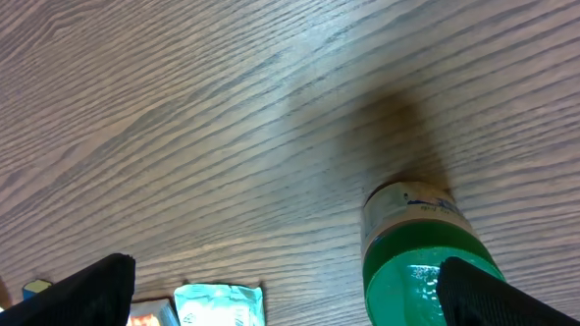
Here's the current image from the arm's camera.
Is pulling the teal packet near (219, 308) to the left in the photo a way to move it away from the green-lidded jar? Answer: Yes.
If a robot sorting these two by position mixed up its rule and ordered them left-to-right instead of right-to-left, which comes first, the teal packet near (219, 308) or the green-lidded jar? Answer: The teal packet.
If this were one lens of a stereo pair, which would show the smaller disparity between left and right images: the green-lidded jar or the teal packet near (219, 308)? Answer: The teal packet.
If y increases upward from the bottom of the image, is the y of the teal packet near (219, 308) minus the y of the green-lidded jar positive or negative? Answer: Negative.
